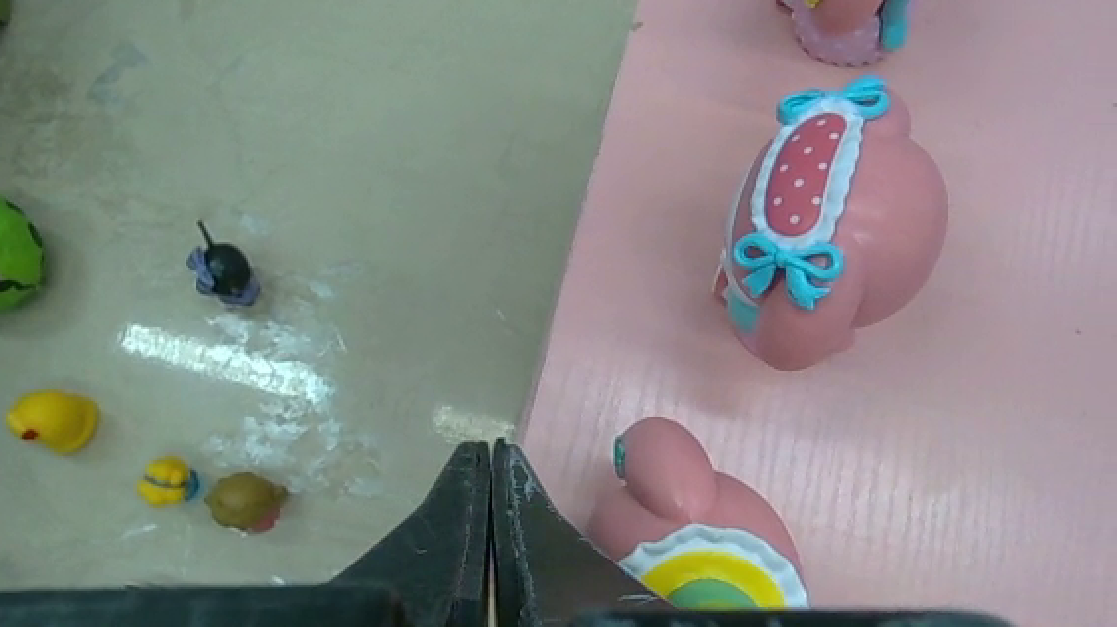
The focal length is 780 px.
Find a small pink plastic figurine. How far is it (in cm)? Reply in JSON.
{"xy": [687, 530], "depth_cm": 14.1}
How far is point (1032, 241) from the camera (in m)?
0.186
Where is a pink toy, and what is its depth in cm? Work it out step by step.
Location: (842, 213)
Opposite edges: (774, 366), (896, 97)
Size in the image = √((896 − 774)² + (366 − 97)²) = 295 px
True size ≈ 5.4 cm
Distance = focal length × true size / size in the image = 780 × 5.4 / 295 = 14.3 cm
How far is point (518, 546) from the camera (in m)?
0.093
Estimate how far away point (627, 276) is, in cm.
18.9
